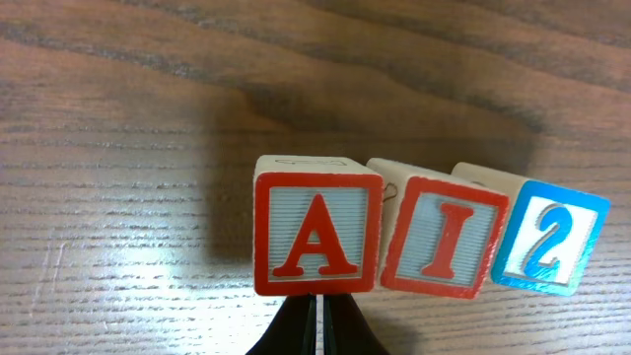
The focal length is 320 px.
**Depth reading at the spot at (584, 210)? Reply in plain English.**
The z-distance from the camera to the spot at (584, 210) is 3.3 inches.

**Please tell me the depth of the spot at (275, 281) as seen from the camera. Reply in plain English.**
The spot at (275, 281) sits 2.9 inches from the camera.

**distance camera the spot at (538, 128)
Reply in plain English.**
The distance from the camera to the spot at (538, 128) comes out to 4.4 inches.

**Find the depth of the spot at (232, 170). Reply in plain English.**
As far as I can tell, the spot at (232, 170) is 3.9 inches from the camera.

